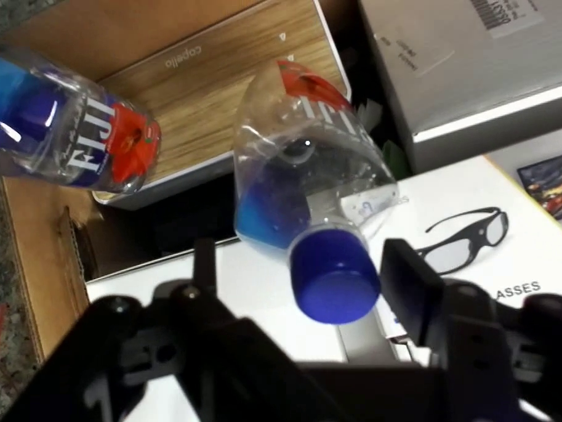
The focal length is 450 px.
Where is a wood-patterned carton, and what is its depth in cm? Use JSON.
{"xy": [204, 99], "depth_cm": 32.9}
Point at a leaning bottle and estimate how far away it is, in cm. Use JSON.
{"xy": [303, 167], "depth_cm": 18.9}
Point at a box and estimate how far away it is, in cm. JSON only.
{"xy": [41, 240], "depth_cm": 27.8}
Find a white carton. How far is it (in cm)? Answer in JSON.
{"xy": [525, 259], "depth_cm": 22.2}
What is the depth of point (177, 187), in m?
0.36
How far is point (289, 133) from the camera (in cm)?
19.8
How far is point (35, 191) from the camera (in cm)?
28.5
